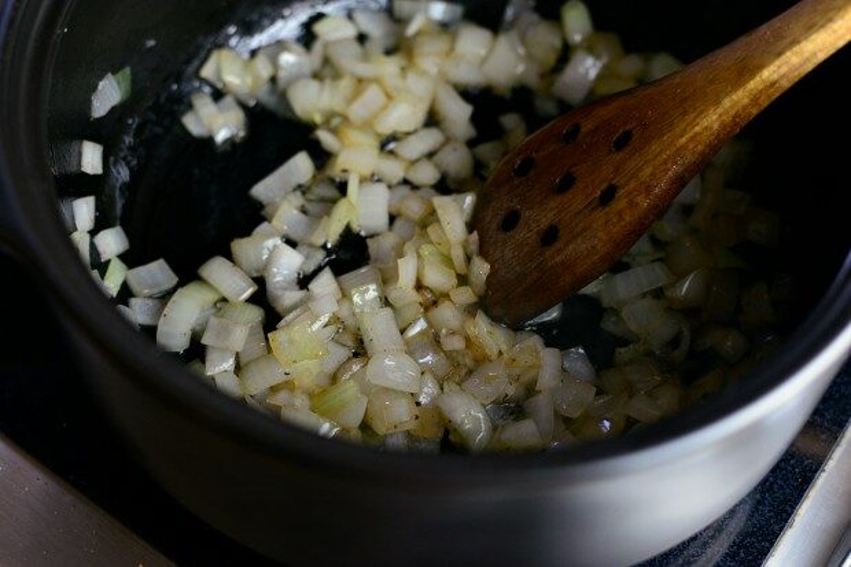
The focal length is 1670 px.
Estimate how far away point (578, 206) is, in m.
0.372
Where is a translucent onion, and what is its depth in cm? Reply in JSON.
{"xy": [227, 279], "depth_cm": 39.5}
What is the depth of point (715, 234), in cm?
40.7
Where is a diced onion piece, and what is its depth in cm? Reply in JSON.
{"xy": [634, 283], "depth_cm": 39.4}
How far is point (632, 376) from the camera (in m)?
0.381
